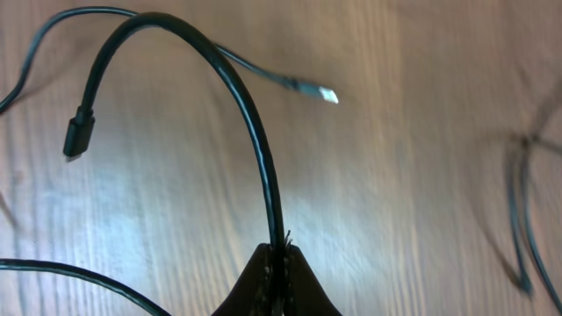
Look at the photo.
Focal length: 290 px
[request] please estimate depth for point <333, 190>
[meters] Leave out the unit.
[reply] 0.262
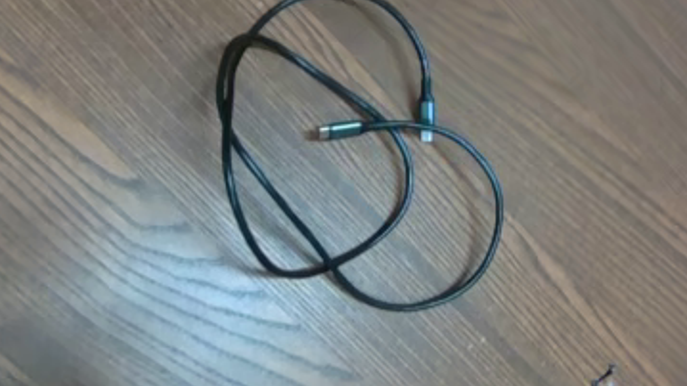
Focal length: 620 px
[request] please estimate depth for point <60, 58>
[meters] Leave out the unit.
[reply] 0.352
